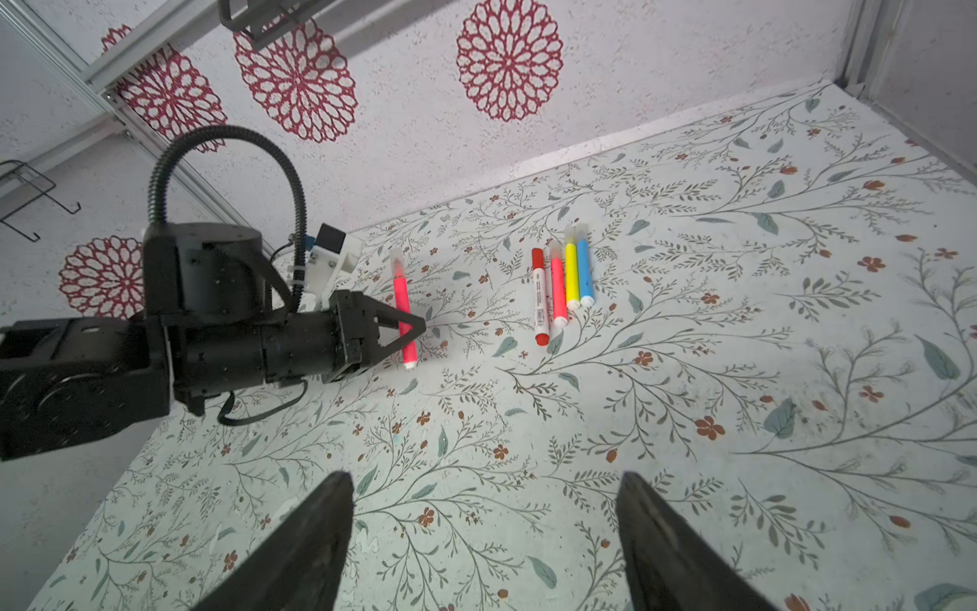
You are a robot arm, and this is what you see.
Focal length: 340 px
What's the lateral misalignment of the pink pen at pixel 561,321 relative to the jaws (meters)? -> Maybe 0.090 meters right.
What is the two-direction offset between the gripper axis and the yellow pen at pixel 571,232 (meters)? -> Go 0.124 meters right and 0.050 meters down.
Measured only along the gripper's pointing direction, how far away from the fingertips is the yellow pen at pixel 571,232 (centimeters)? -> About 39.5 centimeters along the axis.
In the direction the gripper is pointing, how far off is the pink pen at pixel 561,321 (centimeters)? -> 27.2 centimeters forward.
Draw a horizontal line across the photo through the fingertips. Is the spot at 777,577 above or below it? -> In the photo, the spot at 777,577 is below the fingertips.
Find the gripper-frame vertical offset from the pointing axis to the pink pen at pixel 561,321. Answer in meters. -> Move 0.110 meters down.
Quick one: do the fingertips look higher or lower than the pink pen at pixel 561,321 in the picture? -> The fingertips are lower in the picture.
